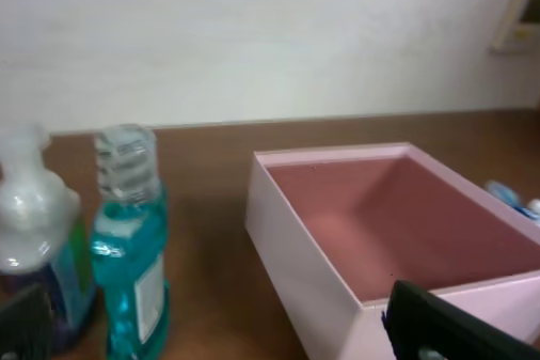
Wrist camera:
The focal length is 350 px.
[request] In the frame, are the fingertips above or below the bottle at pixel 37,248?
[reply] below
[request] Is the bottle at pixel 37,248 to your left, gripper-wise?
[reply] yes
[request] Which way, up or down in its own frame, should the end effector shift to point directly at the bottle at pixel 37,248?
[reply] down
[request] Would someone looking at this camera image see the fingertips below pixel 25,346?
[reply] no
